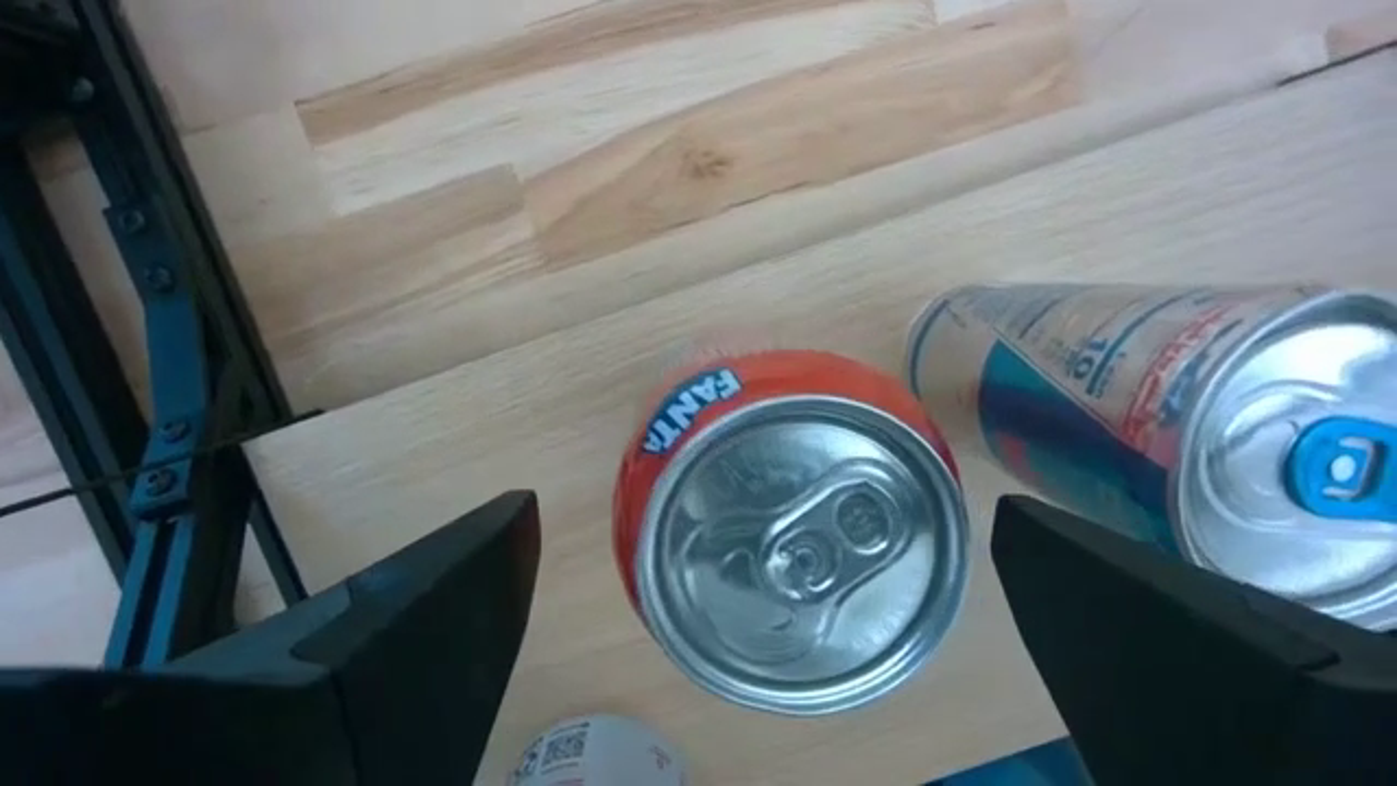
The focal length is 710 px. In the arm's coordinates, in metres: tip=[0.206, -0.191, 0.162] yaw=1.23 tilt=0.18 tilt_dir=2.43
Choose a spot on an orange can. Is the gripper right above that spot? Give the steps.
Orange can: at (791, 544)
Going straight down, the gripper lands at: (767, 517)
Offset right in the picture: about 0.004 m
Offset up in the picture: about -0.005 m
Picture right, in the arm's axes = (cos(yaw), sin(yaw)) = (cos(1.23), sin(1.23)) = (0.334, 0.942)
Picture up, in the arm's axes = (-sin(yaw), cos(yaw)) = (-0.942, 0.334)
Move = offset right * picture right + offset up * picture up = 0.004 * (0.334, 0.942) + (-0.005) * (-0.942, 0.334) = (0.006, 0.002) m
New position = tip + move = (0.206, -0.191) + (0.006, 0.002) = (0.212, -0.189) m
Distance to move = sqrt(0.006^2 + 0.002^2) = 0.006 m
Lined up (within 0.02 m)? 0.006 < 0.02, so yes
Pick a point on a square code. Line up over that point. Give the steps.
Square code: at (572, 752)
Going straight down, the gripper lands at: (767, 517)
Offset right in the picture: about -0.047 m
Offset up in the picture: about -0.114 m
Picture right, in the arm's axes = (cos(yaw), sin(yaw)) = (cos(1.23), sin(1.23)) = (0.334, 0.942)
Picture up, in the arm's axes = (-sin(yaw), cos(yaw)) = (-0.942, 0.334)
Move = offset right * picture right + offset up * picture up = -0.047 * (0.334, 0.942) + (-0.114) * (-0.942, 0.334) = (0.092, -0.082) m
New position = tip + move = (0.206, -0.191) + (0.092, -0.082) = (0.298, -0.273) m
Distance to move = sqrt(0.092^2 + (-0.082)^2) = 0.123 m
Lined up before the move (within 0.02 m)? 0.123 >= 0.02, so no
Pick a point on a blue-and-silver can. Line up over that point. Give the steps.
Blue-and-silver can: at (1181, 437)
Going straight down, the gripper lands at: (767, 517)
Offset right in the picture: about 0.062 m
Offset up in the picture: about 0.014 m
Picture right, in the arm's axes = (cos(yaw), sin(yaw)) = (cos(1.23), sin(1.23)) = (0.334, 0.942)
Picture up, in the arm's axes = (-sin(yaw), cos(yaw)) = (-0.942, 0.334)
Move = offset right * picture right + offset up * picture up = 0.062 * (0.334, 0.942) + 0.014 * (-0.942, 0.334) = (0.008, 0.063) m
New position = tip + move = (0.206, -0.191) + (0.008, 0.063) = (0.214, -0.128) m
Distance to move = sqrt(0.008^2 + 0.063^2) = 0.064 m
Lined up before the move (within 0.02 m)? 0.064 >= 0.02, so no
